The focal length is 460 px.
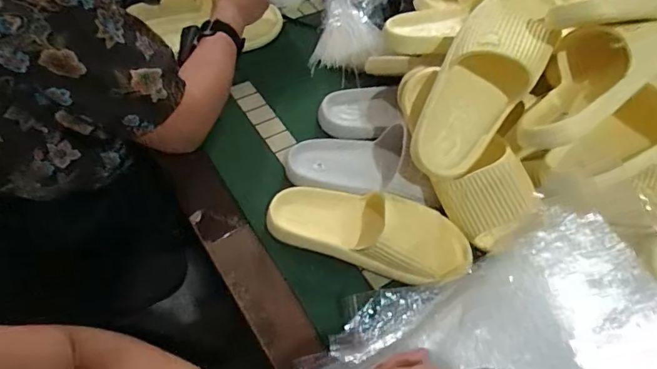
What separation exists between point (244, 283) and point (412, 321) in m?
0.20

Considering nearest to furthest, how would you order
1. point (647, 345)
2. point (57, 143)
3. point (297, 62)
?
point (647, 345)
point (57, 143)
point (297, 62)

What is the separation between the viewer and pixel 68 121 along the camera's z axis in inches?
20.02

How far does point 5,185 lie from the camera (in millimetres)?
586

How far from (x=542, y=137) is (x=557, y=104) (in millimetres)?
66

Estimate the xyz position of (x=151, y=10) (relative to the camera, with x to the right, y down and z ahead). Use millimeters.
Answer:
(-292, -287, 765)

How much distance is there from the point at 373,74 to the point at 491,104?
9.16 inches

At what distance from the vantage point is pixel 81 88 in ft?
1.54

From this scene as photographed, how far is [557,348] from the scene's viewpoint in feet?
1.57

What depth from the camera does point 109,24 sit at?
18.23 inches

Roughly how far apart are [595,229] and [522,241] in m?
0.08

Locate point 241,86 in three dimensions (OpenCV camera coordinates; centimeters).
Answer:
(-13.4, -15.1, 71.5)

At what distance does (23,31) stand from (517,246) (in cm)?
54.4

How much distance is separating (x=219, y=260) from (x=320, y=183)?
15.9 centimetres

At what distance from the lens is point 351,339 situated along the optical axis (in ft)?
1.59

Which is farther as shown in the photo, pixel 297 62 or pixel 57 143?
pixel 297 62

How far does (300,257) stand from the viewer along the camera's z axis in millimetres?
558

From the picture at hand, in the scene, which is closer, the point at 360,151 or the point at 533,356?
the point at 533,356

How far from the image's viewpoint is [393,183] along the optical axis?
0.59 m

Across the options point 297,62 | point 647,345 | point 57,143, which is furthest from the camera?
point 297,62

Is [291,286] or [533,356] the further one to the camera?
[291,286]

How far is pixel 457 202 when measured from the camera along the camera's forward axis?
0.54 m

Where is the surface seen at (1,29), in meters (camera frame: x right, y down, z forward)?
(-0.292, -0.139, 0.412)
